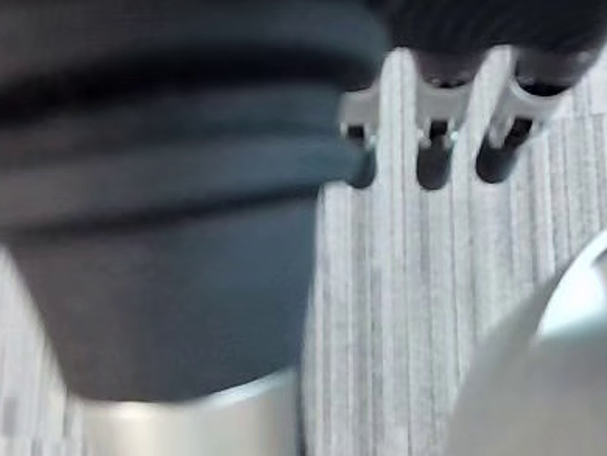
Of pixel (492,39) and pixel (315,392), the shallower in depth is pixel (492,39).
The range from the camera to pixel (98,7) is 73 mm.
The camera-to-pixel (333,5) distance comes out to 74 mm.
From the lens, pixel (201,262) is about 86 mm away.
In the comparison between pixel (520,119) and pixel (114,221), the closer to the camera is pixel (114,221).
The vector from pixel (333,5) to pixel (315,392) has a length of 584 mm.
